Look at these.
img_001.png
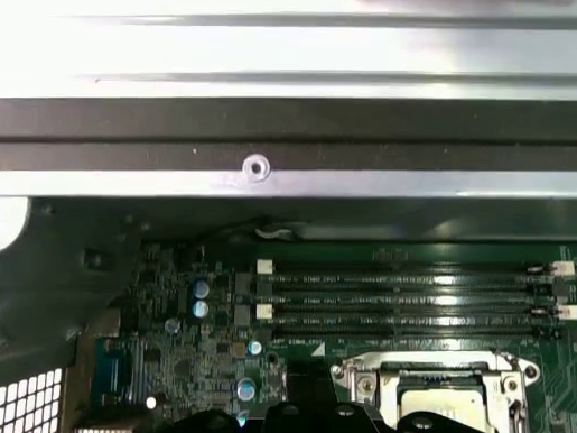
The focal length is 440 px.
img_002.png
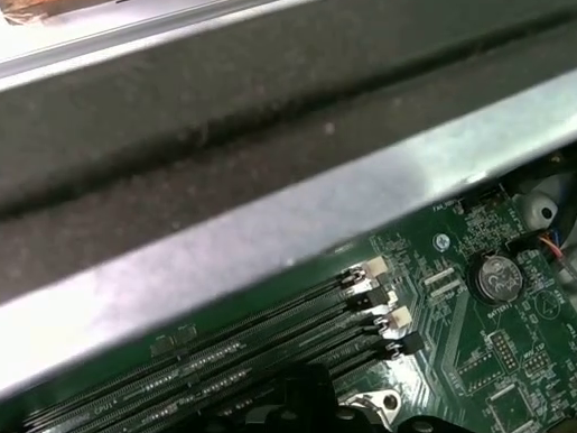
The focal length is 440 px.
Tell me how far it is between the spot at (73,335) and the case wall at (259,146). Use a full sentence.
The distance separating the spot at (73,335) and the case wall at (259,146) is roughly 1.7 centimetres.
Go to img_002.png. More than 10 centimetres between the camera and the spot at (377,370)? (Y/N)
Y
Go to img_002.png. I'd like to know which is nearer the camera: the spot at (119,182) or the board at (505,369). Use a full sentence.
Checking the spot at (119,182) against the board at (505,369), the one with less depth is the spot at (119,182).
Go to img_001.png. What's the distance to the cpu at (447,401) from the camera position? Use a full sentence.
The cpu at (447,401) is at a depth of 20.7 centimetres.
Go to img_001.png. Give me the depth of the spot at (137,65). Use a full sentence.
Along the camera's viewing axis, the spot at (137,65) is 26.6 centimetres out.
